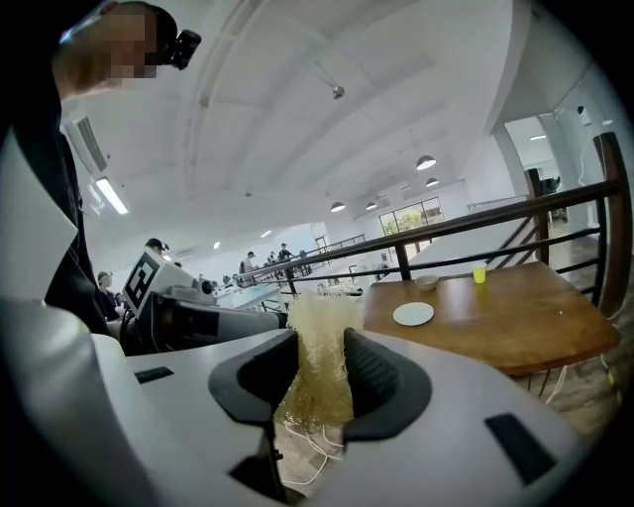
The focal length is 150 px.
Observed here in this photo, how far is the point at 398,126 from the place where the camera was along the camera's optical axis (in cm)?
289.6

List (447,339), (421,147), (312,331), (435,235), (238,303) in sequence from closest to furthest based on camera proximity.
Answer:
1. (312,331)
2. (447,339)
3. (435,235)
4. (238,303)
5. (421,147)

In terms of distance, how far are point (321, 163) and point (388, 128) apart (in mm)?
2126

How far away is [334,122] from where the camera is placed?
8.757 feet

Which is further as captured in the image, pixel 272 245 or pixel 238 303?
pixel 272 245

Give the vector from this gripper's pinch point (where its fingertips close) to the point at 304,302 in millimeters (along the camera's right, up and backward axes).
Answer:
(-3, 22, 5)

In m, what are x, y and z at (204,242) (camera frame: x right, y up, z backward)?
(-3.693, 0.500, -4.105)

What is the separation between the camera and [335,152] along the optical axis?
3675 millimetres

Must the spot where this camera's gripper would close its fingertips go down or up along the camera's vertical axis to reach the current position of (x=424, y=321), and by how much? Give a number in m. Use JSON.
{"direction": "down", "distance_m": 0.177}

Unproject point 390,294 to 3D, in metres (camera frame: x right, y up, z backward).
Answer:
(0.387, -0.201, -0.758)

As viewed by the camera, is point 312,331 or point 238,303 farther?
point 238,303

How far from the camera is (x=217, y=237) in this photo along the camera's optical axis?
4.260 m

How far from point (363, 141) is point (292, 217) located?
3330 mm

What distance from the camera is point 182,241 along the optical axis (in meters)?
3.734

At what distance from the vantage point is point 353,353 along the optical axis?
0.084 metres

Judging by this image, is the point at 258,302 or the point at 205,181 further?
the point at 205,181

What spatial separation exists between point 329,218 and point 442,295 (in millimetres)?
5629

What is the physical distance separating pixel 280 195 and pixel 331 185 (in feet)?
6.280

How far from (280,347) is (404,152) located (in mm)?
5896

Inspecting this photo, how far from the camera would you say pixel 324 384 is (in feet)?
0.305

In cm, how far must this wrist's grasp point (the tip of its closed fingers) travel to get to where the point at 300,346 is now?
1.5

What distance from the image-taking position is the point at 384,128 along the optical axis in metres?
2.979

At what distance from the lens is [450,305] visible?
0.469 metres

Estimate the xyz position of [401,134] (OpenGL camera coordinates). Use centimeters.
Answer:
(229.0, 345.3, -316.1)

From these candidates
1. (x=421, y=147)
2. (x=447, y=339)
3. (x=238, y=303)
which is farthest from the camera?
(x=421, y=147)

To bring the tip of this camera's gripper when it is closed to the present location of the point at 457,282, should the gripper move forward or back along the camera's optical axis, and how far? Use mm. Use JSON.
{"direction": "forward", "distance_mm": 478}

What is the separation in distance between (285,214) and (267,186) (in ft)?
3.780
